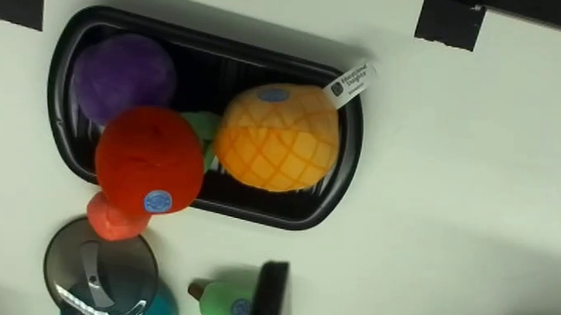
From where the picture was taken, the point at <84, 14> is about 0.484 meters away.
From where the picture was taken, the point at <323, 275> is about 0.586 meters away.
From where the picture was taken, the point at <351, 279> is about 0.586 meters away.
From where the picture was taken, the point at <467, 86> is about 0.495 meters away.
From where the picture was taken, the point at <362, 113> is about 0.489 meters away.
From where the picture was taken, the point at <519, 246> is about 0.550 meters away.
